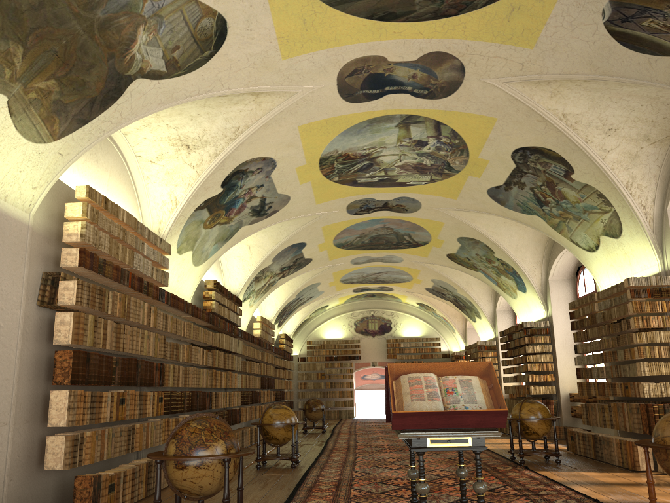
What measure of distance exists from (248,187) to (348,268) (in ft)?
45.6

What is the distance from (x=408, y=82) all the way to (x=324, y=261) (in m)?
14.2

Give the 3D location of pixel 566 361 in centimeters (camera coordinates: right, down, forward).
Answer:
(769, 328, 1930)

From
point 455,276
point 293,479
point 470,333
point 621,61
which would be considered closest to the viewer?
point 621,61

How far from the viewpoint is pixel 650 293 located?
11.9 metres

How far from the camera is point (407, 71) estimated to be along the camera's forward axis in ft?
35.7

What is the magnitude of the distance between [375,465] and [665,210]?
8.32m

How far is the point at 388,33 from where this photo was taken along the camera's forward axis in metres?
9.71

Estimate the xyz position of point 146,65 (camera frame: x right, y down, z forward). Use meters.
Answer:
(-2.73, -2.86, 8.40)

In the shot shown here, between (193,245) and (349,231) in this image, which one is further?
(349,231)

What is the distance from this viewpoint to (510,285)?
22.0m

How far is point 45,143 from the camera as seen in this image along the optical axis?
26.0 feet

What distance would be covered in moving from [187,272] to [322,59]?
7.08 meters

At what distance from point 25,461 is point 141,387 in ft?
14.0

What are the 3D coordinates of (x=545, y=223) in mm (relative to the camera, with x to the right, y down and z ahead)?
(5799, -1086, 15993)

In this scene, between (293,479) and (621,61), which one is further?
(293,479)

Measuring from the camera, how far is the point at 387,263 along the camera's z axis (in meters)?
27.3

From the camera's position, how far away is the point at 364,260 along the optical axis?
1044 inches

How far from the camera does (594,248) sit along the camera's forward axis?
14.8 meters

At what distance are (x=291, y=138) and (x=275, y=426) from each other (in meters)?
6.45

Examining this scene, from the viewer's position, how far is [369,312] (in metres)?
37.8

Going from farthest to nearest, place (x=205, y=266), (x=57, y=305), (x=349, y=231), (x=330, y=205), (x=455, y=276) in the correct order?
(x=455, y=276), (x=349, y=231), (x=330, y=205), (x=205, y=266), (x=57, y=305)

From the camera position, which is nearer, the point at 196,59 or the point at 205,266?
the point at 196,59
